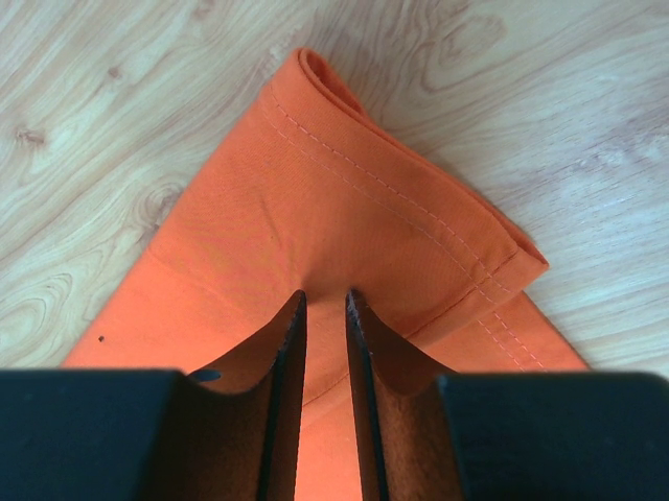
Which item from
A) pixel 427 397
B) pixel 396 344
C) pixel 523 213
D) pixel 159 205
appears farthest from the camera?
pixel 159 205

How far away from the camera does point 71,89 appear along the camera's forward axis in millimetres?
152

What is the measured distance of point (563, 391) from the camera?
0.034m

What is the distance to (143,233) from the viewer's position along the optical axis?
0.561ft

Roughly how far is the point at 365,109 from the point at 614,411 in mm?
106

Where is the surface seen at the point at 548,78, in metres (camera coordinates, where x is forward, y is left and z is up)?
(0.104, -0.057, 0.044)

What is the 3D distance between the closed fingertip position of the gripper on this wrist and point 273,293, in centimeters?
2.6

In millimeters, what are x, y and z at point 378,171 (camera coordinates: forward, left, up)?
(127, -15, 24)

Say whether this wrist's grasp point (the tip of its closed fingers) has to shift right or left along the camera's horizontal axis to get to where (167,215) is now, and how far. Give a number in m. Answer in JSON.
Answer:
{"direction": "left", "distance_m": 0.064}

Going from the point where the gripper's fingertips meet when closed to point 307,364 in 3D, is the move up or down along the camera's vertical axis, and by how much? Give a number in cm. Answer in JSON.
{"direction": "down", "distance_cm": 3.1}

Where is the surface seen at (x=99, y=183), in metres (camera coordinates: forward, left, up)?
(0.166, 0.095, 0.027)

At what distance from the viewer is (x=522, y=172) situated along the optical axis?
115mm

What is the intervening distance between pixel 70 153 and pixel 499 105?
0.533 feet

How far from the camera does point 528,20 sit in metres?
0.100

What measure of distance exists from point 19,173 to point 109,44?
83 mm

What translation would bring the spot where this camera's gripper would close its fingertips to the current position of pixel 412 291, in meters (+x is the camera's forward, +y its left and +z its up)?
(-0.006, -0.030, 0.005)

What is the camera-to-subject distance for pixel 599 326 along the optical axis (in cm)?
12.6

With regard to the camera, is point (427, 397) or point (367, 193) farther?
point (367, 193)

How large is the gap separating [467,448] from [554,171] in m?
0.103

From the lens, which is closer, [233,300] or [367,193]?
[367,193]

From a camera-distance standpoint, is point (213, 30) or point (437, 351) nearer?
point (213, 30)

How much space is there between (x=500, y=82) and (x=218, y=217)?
104 mm

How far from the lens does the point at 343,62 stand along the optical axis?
11.8cm

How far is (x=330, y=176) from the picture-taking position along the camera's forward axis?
133 mm

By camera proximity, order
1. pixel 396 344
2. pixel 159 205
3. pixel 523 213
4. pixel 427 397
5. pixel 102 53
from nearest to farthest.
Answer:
pixel 427 397 → pixel 396 344 → pixel 523 213 → pixel 102 53 → pixel 159 205

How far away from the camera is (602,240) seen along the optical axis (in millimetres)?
116

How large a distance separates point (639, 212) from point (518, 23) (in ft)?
0.199
